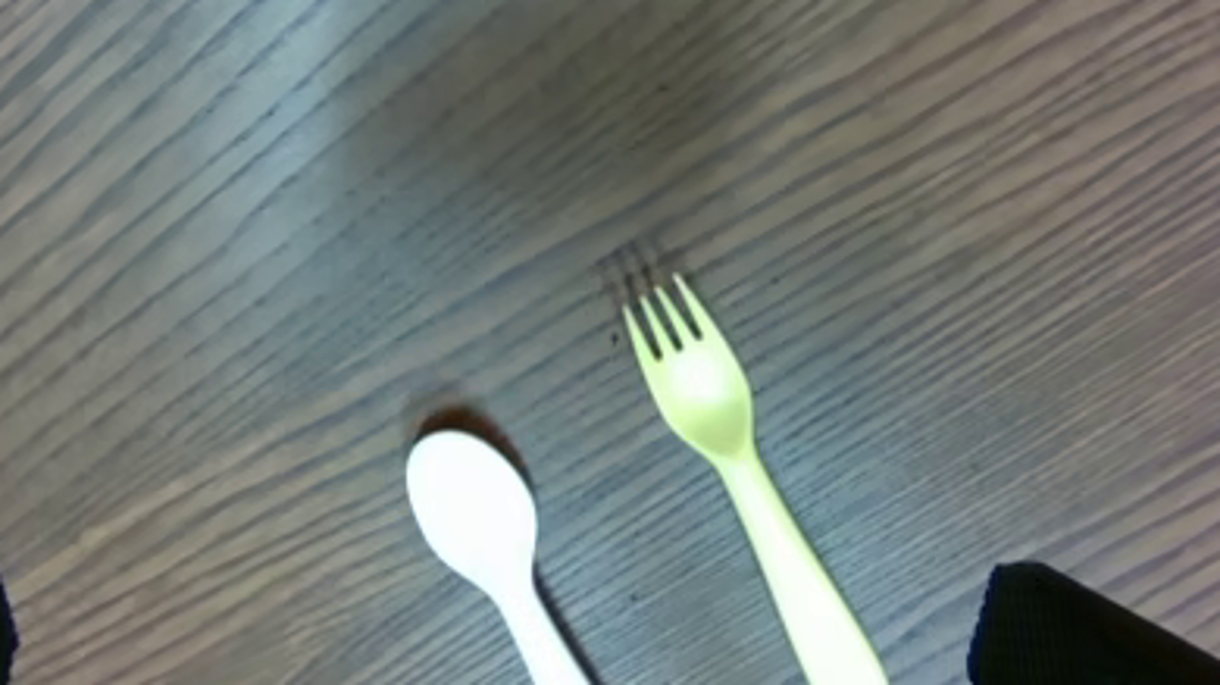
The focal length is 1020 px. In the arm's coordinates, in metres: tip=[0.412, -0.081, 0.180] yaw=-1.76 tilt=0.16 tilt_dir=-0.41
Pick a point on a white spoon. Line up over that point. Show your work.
White spoon: at (467, 489)
Spot straight below the gripper: (456, 192)
Offset right in the image ≈ 0.004 m
Offset up in the image ≈ -0.086 m
Image right, in the arm's axes = (cos(yaw), sin(yaw)) = (cos(-1.76), sin(-1.76)) = (-0.188, -0.982)
Image up, in the arm's axes = (-sin(yaw), cos(yaw)) = (0.982, -0.188)
Move = offset right × image right + offset up × image up = 0.004 × (-0.188, -0.982) + (-0.086) × (0.982, -0.188) = (-0.085, 0.012) m
Target = tip + move = (0.412, -0.081) + (-0.085, 0.012) = (0.327, -0.069) m
Length of the move = √((-0.085)² + 0.012²) = 0.086 m
Already lined up (within 0.02 m)? 0.086 ≥ 0.02, so no
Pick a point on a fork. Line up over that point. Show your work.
Fork: at (696, 380)
Spot straight below the gripper: (456, 192)
Offset right in the image ≈ 0.067 m
Offset up in the image ≈ -0.051 m
Image right, in the arm's axes = (cos(yaw), sin(yaw)) = (cos(-1.76), sin(-1.76)) = (-0.188, -0.982)
Image up, in the arm's axes = (-sin(yaw), cos(yaw)) = (0.982, -0.188)
Move = offset right × image right + offset up × image up = 0.067 × (-0.188, -0.982) + (-0.051) × (0.982, -0.188) = (-0.063, -0.056) m
Target = tip + move = (0.412, -0.081) + (-0.063, -0.056) = (0.349, -0.137) m
Length of the move = √((-0.063)² + (-0.056)²) = 0.084 m
Already lined up (within 0.02 m)? 0.084 ≥ 0.02, so no
